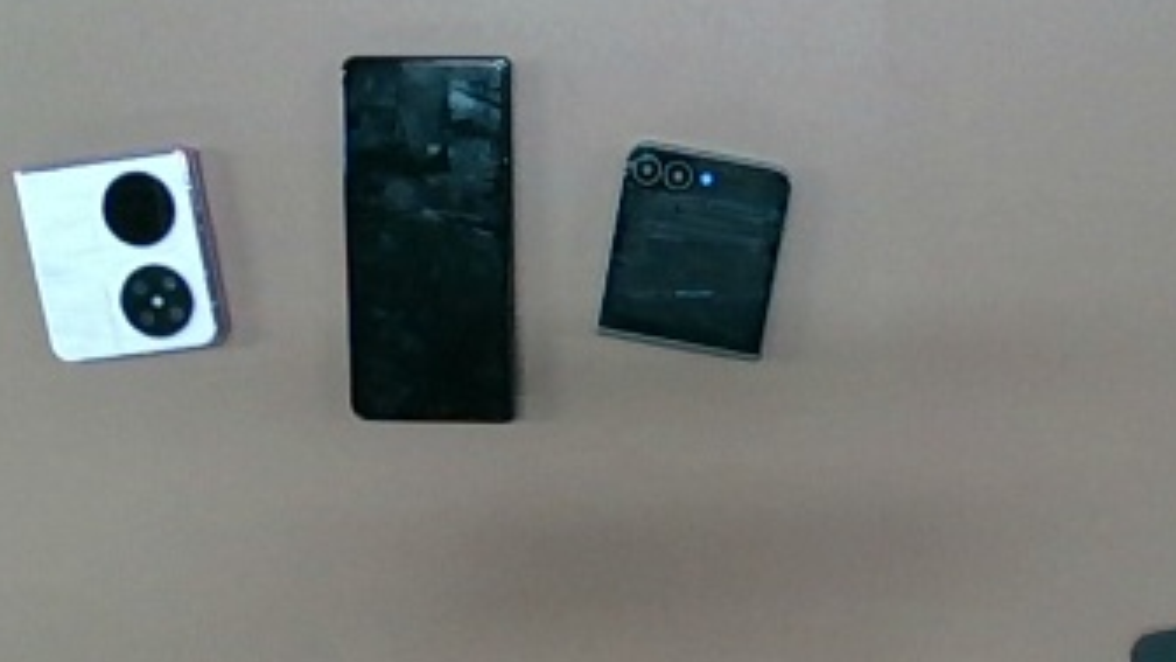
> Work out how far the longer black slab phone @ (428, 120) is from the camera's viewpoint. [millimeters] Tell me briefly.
The z-distance from the camera to the longer black slab phone @ (428, 120) is 567 mm.
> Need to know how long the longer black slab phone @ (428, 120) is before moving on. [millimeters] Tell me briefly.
In real life, the longer black slab phone @ (428, 120) is about 154 mm long.
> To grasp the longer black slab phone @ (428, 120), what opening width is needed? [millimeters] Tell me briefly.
The longer black slab phone @ (428, 120) has a width of 70 mm.
